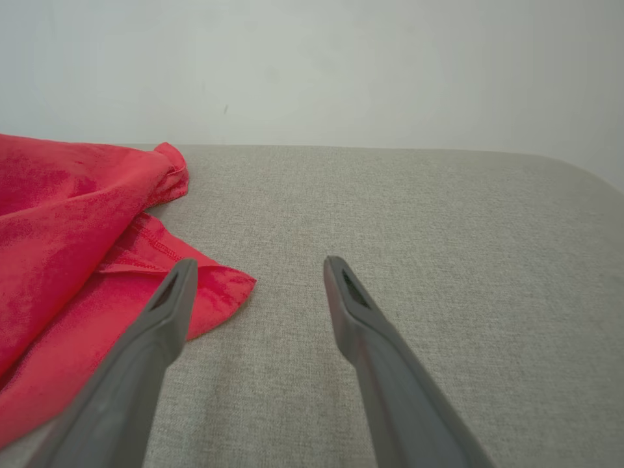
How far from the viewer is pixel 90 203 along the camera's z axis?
0.177 metres

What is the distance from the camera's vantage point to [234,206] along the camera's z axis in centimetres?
26.4

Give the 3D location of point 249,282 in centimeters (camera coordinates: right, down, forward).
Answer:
(-3.6, 2.8, 18.1)

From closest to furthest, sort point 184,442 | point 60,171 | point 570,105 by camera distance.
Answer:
point 184,442
point 60,171
point 570,105

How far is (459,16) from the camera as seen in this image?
464mm

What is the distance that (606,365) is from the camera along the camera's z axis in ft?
0.564

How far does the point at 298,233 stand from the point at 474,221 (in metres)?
0.141

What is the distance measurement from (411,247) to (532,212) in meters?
0.130

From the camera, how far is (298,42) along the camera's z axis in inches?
18.97

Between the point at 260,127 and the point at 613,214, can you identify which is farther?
the point at 260,127

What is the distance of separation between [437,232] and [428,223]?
0.012 metres

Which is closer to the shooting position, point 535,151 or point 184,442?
point 184,442

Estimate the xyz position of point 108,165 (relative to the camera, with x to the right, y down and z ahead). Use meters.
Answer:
(-0.148, -0.051, 0.218)

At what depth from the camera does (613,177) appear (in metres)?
0.574

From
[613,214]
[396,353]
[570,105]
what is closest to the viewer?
[396,353]

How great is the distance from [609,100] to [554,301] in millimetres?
483

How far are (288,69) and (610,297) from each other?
466mm

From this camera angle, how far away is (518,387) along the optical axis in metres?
0.158

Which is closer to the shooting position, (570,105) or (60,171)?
(60,171)

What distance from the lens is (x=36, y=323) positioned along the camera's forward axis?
0.462 ft

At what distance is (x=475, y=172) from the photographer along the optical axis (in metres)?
0.353

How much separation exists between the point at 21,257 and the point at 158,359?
13.9cm

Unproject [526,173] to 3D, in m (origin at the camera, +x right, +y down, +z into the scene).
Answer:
(0.224, -0.062, 0.363)
